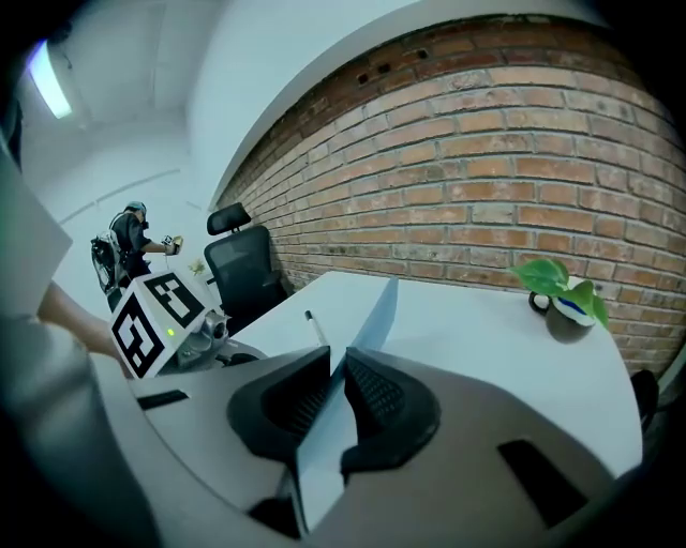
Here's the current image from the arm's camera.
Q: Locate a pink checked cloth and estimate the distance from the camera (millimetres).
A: no pink checked cloth in view
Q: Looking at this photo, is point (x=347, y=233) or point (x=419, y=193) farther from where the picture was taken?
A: point (x=347, y=233)
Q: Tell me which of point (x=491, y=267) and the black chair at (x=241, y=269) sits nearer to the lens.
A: point (x=491, y=267)
